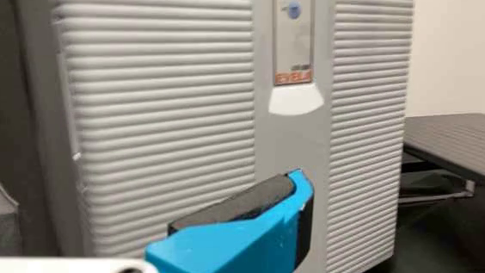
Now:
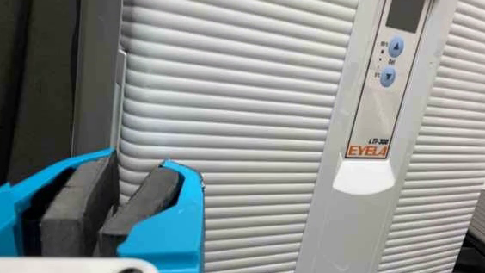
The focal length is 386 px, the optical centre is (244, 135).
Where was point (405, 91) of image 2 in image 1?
[312, 20]
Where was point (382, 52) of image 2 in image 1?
out of view
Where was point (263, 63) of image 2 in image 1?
[181, 10]
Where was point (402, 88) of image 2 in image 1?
[309, 17]
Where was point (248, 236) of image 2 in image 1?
[205, 164]
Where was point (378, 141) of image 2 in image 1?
[300, 67]
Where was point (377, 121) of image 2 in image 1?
[294, 50]
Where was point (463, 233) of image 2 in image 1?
[400, 142]
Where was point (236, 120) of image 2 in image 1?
[169, 63]
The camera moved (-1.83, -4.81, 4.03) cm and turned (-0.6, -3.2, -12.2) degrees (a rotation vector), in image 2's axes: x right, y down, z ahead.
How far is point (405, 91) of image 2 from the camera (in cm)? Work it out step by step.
In image 1: (312, 20)
Lens distortion: small
With the camera's turn undone = (312, 20) rotated by (0.6, 3.2, 12.2) degrees = (358, 34)
Shift in y = 34 − 91 = -57 px
Pixels from centre = 34 − 135 = -101 px
Depth = (focal length × move down − pixels from centre × move ahead) / shift = (386 × (-4.81) − (-101) × 4.03) / (-57) = (-1856.66 − (-407.03)) / (-57) = -1449.63 / (-57) = 25.4 cm
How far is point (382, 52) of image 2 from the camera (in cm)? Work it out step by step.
In image 1: out of view, so can't triangulate
Estimated depth ≈ 23.8 cm
